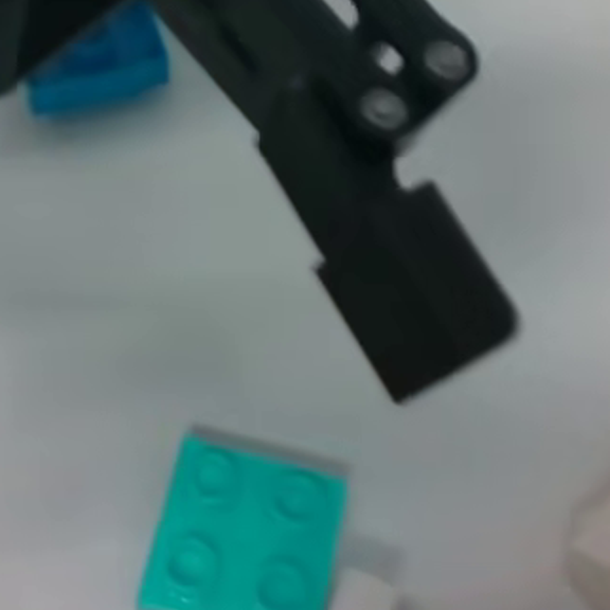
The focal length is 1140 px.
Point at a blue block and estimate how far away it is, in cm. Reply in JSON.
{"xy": [112, 67], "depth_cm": 24.3}
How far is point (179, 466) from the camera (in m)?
0.21
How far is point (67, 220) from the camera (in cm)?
24.1
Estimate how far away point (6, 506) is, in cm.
21.2
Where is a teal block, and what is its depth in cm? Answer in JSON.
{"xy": [239, 571], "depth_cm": 19.8}
